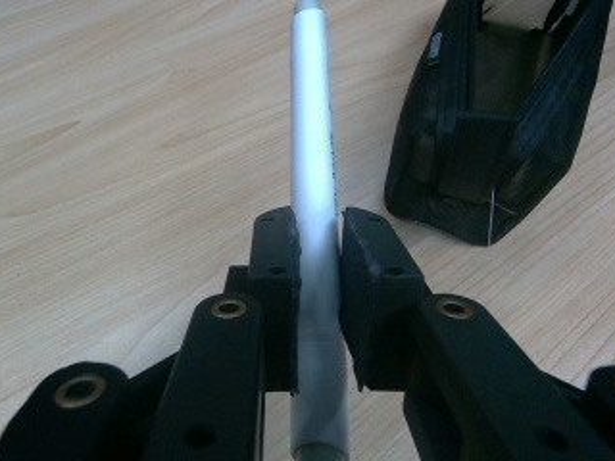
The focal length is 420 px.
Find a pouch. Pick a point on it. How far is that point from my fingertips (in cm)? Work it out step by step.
Where the fingertips would meet: at (314, 258), depth ≈ 11.4 cm
Pouch: at (487, 125), depth ≈ 13.4 cm
Ahead = object depth - fingertip depth = 13.4 - 11.4 = 2.0 cm
Right of the fingertips ≈ 5.7 cm
Down from the fingertips ≈ -4.1 cm
Distance = sqrt(ahead^2 + right^2 + down^2) = sqrt(2.0^2 + 5.7^2 + (-4.1)^2) = 7.3 cm
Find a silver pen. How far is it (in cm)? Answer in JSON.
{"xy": [316, 183], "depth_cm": 11.0}
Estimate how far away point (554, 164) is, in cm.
15.3
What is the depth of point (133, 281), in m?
0.200
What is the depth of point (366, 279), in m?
0.081
